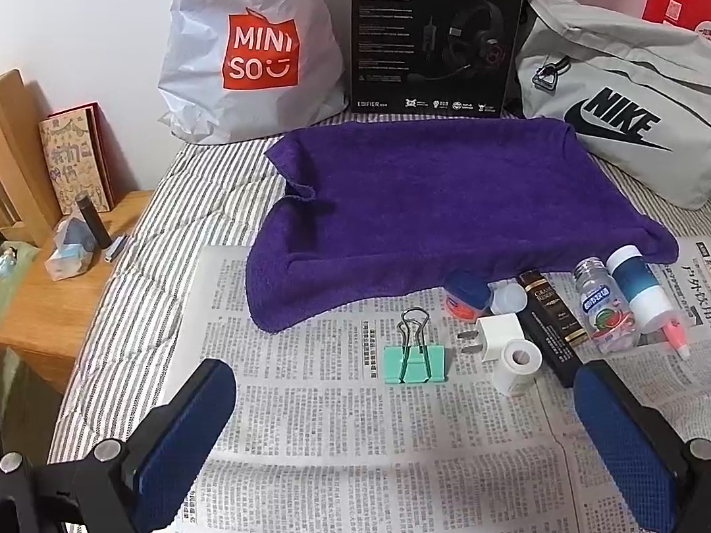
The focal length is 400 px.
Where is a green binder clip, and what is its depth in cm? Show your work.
Location: (406, 365)
Edges: (385, 347), (439, 344)
Size in pixels = sqrt((439 - 385)^2 + (347 - 344)^2) = 54 px
Physical size: about 3.7 cm
Distance from the camera = focal length * physical size / size in pixels = 400 * 3.7 / 54 = 27.4 cm
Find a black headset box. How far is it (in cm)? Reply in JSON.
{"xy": [436, 14], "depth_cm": 43.4}
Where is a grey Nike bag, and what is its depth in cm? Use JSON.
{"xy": [651, 98], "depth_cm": 39.9}
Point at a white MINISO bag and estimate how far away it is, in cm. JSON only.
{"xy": [253, 62], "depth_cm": 38.2}
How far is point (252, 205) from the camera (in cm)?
39.4
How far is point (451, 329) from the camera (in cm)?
30.5
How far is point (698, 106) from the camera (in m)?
0.365
